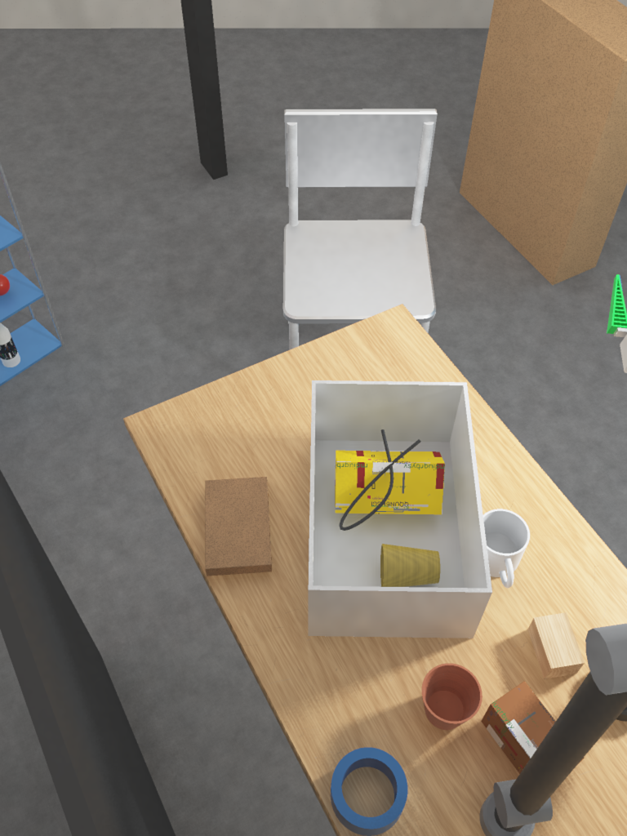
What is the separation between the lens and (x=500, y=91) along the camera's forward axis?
2.935 meters

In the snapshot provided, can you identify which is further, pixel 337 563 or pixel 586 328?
pixel 586 328

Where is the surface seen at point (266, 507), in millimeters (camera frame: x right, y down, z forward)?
(-80, 152, 1433)

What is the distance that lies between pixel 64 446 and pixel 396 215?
1580mm

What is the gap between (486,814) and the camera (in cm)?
114.2

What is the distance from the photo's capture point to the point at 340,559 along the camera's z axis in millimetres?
1402

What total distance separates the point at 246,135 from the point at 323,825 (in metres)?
2.750

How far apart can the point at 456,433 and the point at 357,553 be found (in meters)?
0.273

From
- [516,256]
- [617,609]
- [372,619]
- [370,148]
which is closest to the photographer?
[372,619]

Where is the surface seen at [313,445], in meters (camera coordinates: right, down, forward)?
(-0.001, 0.043, 1.336)

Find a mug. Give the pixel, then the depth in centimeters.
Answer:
(504,540), 142.5 centimeters

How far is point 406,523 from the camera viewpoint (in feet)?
4.735

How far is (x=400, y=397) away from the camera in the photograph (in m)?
1.440

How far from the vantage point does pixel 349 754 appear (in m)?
1.175

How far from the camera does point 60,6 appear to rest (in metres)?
4.064

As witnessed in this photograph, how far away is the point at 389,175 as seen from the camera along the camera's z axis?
8.135 ft

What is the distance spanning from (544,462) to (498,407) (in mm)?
244

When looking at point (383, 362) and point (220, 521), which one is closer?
point (220, 521)
